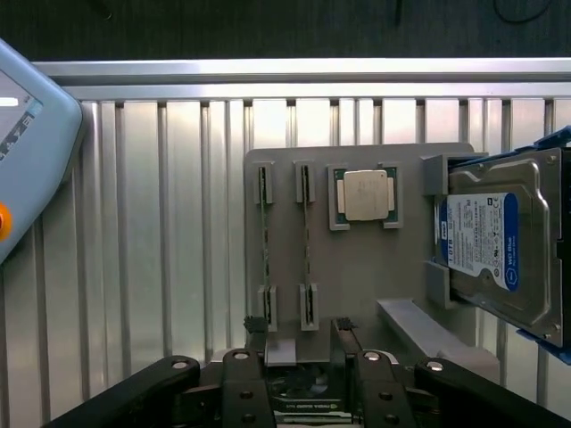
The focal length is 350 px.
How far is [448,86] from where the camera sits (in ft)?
1.058

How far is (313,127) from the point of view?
0.324 metres

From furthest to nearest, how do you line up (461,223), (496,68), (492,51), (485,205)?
(492,51) > (496,68) > (461,223) > (485,205)

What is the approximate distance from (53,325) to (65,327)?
0.012 m

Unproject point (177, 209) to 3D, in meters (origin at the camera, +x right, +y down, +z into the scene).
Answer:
(-0.099, -0.008, 0.327)

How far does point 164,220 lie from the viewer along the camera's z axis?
33.0 centimetres

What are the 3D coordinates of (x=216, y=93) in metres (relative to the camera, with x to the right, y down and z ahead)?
(-0.063, -0.115, 0.323)

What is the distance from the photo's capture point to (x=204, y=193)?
32.8cm

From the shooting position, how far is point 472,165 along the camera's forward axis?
250mm

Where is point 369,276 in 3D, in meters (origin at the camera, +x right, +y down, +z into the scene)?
(0.078, 0.054, 0.322)

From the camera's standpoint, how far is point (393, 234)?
0.320m

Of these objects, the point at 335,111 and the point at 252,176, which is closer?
the point at 252,176

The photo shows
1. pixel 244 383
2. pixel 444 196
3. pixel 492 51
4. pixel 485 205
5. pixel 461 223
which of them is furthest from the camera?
pixel 492 51

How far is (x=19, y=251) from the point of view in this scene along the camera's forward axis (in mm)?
328

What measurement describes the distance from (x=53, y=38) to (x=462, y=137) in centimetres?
137.9

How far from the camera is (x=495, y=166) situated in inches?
8.79

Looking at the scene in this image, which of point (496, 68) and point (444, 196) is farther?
point (496, 68)

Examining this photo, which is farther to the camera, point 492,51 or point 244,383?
point 492,51

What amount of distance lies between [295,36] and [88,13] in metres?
0.703

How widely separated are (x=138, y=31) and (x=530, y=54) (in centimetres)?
133.7

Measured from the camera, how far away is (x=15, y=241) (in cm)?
29.9

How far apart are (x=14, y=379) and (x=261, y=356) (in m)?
0.357

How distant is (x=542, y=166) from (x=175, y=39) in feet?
4.096
